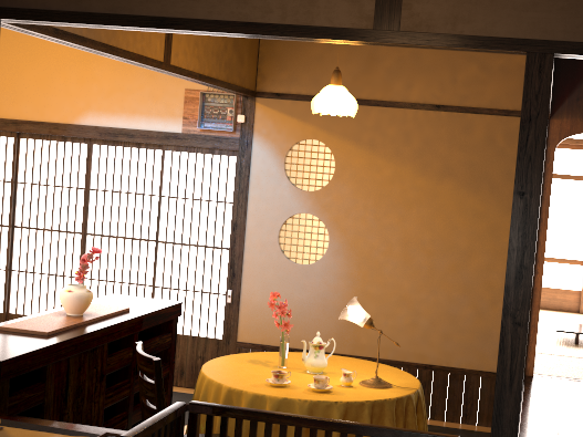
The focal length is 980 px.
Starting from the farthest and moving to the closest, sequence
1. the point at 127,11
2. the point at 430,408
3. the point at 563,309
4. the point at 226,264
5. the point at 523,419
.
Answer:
the point at 563,309 > the point at 226,264 > the point at 430,408 > the point at 523,419 > the point at 127,11

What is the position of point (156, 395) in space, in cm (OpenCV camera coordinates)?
(-64, 85, 475)

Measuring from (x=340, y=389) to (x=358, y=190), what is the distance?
2.61 metres

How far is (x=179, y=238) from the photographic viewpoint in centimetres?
1014

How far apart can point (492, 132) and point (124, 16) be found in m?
4.11

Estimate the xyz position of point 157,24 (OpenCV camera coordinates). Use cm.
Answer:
(-54, -79, 405)

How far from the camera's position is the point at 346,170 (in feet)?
25.7

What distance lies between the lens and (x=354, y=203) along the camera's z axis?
783 cm

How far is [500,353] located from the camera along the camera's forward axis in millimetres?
3743

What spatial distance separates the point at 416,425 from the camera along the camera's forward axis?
5.53 metres

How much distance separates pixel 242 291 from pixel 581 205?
29.4 feet

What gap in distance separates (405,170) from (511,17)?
4.04 metres

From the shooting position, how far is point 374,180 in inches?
306

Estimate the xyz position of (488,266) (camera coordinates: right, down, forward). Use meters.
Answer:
(1.54, 0.37, 7.57)

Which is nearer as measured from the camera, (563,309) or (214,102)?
(214,102)

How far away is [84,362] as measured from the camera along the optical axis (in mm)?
5243

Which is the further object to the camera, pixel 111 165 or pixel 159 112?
pixel 111 165

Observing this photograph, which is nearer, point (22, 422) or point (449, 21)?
point (449, 21)

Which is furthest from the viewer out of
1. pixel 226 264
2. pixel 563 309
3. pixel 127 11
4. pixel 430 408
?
pixel 563 309

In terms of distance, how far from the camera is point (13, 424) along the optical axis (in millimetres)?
4119

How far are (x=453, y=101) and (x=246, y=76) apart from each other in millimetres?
1630

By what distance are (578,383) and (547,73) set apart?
14.2ft

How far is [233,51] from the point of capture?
740 centimetres
